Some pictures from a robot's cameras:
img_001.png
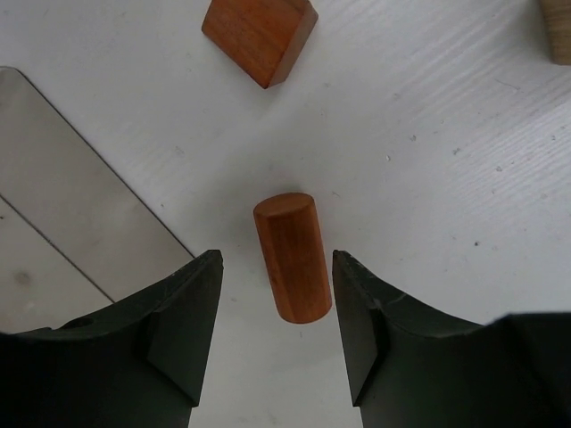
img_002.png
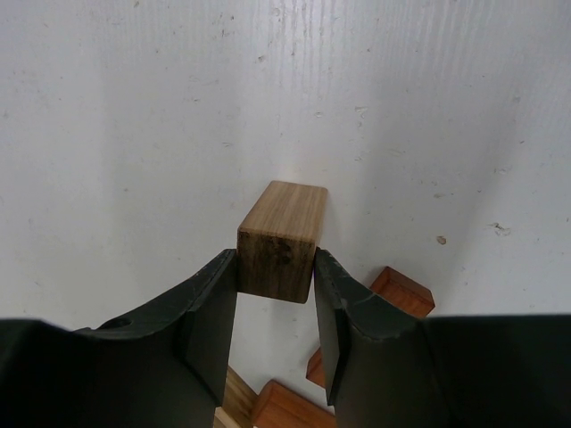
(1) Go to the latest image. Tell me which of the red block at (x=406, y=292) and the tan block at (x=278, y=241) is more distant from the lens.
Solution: red block
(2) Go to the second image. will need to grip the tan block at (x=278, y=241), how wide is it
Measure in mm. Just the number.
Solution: 30
